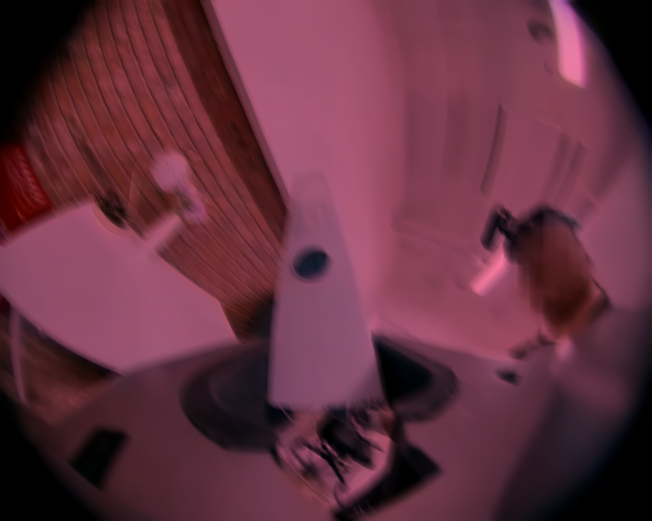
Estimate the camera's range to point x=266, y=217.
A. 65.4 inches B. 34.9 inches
B
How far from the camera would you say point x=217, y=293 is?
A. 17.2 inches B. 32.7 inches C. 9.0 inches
B
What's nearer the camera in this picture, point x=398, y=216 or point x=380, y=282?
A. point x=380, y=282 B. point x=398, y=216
B
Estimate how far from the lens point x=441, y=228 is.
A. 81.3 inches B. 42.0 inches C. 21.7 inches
A
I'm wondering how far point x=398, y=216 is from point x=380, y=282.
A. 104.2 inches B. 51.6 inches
B
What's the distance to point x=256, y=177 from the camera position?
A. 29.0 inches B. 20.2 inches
A
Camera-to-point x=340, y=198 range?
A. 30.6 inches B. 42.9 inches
B
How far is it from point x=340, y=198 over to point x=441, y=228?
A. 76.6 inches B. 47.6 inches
A
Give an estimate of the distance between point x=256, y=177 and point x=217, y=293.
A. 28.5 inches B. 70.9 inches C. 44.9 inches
A
